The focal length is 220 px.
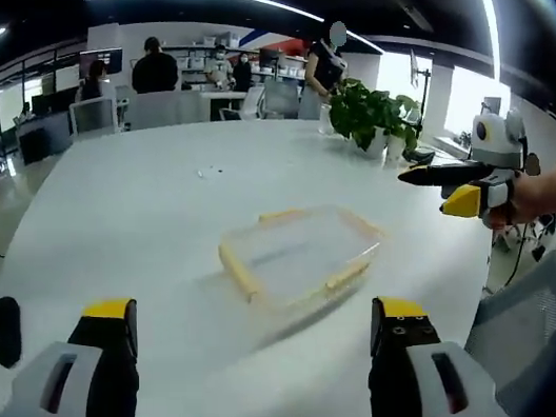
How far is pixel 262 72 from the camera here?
4.154m

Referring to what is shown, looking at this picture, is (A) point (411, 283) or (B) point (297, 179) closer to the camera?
(A) point (411, 283)

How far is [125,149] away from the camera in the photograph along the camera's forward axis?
61.6cm

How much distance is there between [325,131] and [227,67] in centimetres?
418.6

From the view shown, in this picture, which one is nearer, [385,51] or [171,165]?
[171,165]

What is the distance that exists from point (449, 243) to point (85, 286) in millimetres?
632

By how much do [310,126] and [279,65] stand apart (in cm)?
384.9

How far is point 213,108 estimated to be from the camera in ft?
9.264

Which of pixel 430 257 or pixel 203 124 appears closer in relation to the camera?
pixel 430 257

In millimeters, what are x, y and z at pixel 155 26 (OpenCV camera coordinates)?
(-2745, -4138, 3215)

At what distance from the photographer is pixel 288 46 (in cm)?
497.0

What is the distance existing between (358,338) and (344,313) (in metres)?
0.037

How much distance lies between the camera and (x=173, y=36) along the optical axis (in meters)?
3.604

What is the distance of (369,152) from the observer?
78.6cm

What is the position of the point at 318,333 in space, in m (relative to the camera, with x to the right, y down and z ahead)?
(0.045, 0.134, 0.210)

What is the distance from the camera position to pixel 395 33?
3.412m

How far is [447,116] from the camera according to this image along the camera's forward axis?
3.537 metres

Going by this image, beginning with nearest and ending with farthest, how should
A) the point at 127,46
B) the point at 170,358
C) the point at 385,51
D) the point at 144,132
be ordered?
the point at 170,358 → the point at 144,132 → the point at 127,46 → the point at 385,51

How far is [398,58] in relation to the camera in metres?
4.043

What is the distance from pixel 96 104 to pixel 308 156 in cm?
178.2

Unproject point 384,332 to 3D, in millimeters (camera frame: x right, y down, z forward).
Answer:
(45, 51, 74)

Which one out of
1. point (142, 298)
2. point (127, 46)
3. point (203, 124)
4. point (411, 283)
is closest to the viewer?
point (142, 298)

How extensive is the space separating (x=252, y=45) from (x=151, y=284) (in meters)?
6.256
